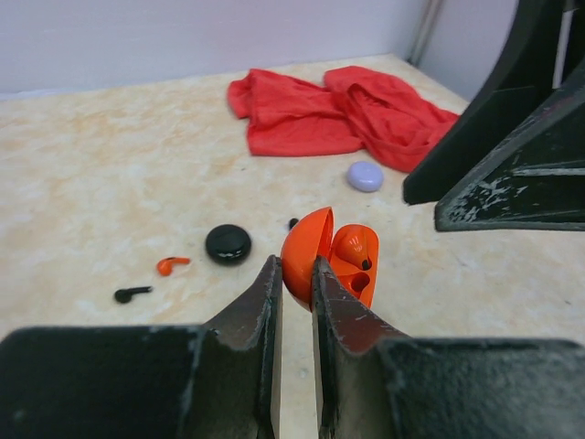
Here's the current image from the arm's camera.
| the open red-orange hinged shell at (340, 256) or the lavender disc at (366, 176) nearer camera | the open red-orange hinged shell |
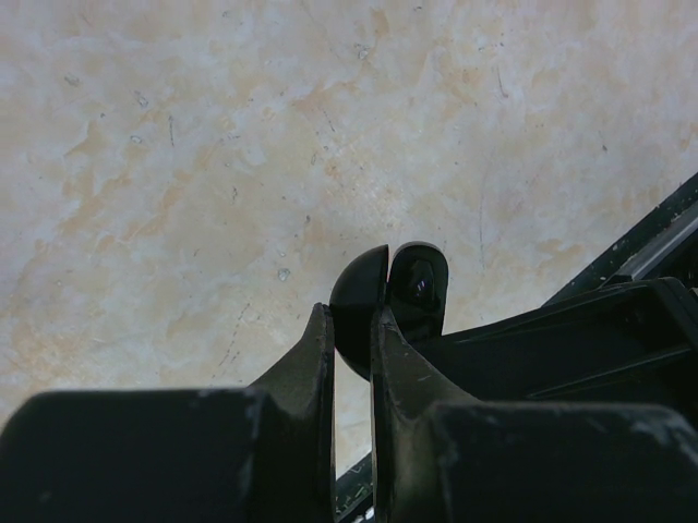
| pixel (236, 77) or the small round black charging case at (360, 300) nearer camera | the small round black charging case at (360, 300) |
